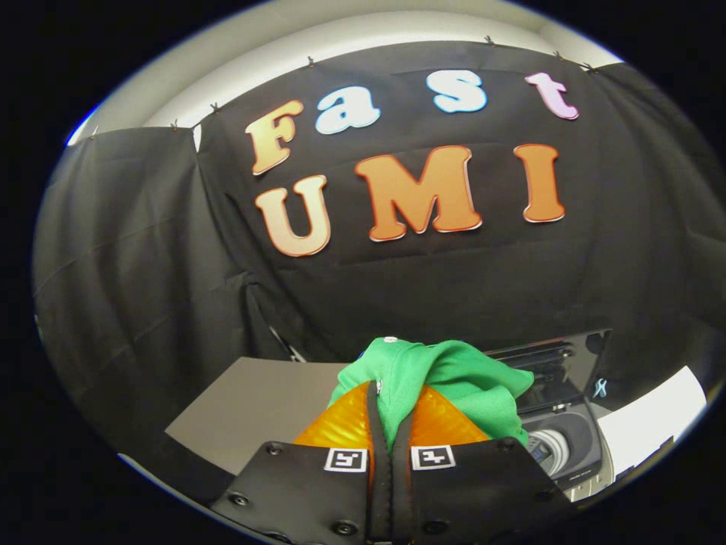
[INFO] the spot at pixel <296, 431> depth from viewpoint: 30.1 cm.
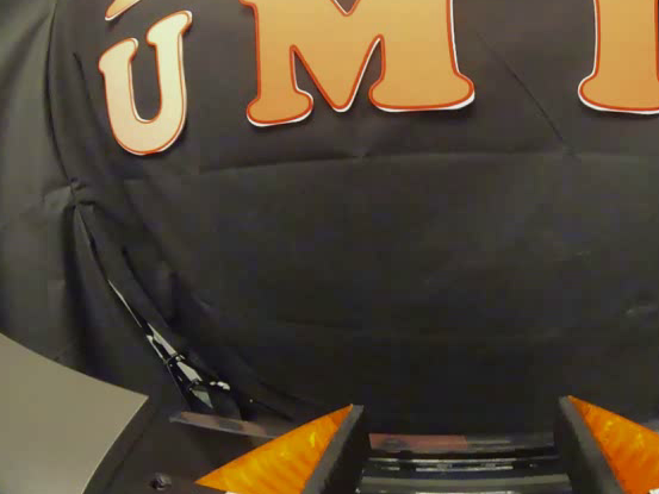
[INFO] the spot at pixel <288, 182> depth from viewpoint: 72.2 cm.
